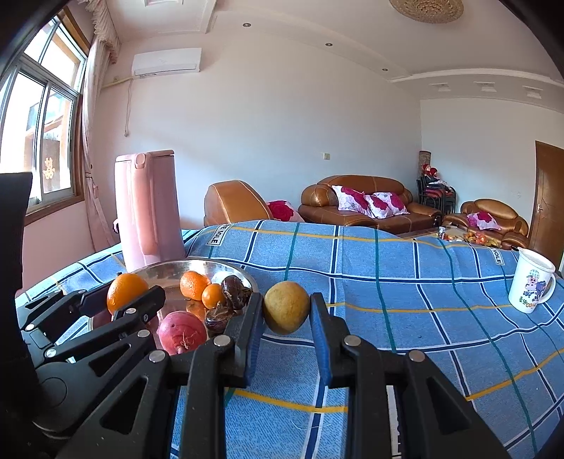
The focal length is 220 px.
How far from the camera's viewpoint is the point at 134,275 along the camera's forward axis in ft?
0.455

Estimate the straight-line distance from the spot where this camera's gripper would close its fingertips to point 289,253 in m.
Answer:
0.268

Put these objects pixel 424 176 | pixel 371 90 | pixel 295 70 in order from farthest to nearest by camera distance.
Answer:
pixel 424 176 > pixel 371 90 > pixel 295 70

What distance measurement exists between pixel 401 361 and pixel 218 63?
288.4 centimetres

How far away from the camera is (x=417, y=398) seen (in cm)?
4.4

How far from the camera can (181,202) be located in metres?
2.212

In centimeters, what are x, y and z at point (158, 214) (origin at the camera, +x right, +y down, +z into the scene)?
(-22.0, -5.0, 33.1)

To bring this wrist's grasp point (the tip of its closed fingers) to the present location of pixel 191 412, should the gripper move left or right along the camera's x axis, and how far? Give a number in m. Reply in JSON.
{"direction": "left", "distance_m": 0.026}

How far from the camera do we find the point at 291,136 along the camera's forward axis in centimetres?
250.1

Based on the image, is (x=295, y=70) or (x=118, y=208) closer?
(x=118, y=208)

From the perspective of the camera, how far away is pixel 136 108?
1.609 meters

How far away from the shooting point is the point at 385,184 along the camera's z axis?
3014 mm

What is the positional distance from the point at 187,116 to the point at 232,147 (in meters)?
0.658

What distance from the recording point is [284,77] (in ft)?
7.165

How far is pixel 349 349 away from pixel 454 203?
4417 mm

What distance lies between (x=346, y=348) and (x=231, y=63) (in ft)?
9.497

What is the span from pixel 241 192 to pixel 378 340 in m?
1.317

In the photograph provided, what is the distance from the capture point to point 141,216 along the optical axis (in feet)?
0.874

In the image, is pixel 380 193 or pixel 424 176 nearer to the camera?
pixel 380 193

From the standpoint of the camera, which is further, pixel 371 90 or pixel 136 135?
pixel 371 90

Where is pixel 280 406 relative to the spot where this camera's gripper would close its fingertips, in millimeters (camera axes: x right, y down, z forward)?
(-5, 101, 15)

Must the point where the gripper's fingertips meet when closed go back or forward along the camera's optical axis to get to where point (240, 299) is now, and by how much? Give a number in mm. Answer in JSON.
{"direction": "forward", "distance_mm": 119}

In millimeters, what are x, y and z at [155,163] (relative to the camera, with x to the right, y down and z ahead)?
(-215, -134, 298)

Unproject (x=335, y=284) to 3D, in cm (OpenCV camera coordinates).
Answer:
(8.2, 6.6, 33.3)

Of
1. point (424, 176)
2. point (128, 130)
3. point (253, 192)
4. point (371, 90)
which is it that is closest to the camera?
point (253, 192)

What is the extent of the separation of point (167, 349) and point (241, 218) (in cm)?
111.5

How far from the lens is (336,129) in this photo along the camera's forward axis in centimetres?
270.8
